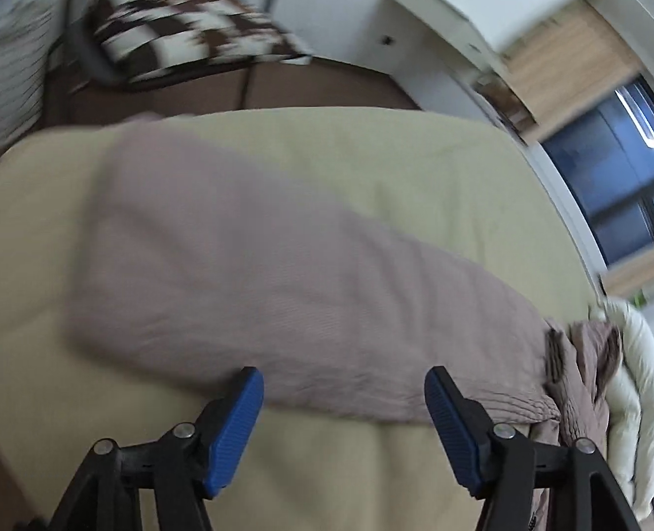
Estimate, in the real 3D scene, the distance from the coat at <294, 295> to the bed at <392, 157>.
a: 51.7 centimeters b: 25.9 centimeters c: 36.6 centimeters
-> b: 25.9 centimeters
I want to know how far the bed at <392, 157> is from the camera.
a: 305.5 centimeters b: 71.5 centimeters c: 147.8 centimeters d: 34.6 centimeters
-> d: 34.6 centimeters
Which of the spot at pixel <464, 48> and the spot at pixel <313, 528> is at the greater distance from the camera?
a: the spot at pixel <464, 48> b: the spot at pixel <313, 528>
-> a: the spot at pixel <464, 48>
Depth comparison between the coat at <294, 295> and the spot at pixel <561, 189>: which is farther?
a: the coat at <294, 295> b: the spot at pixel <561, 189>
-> b: the spot at pixel <561, 189>
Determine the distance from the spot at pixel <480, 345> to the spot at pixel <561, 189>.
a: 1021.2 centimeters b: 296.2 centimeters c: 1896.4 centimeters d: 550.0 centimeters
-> b: 296.2 centimeters
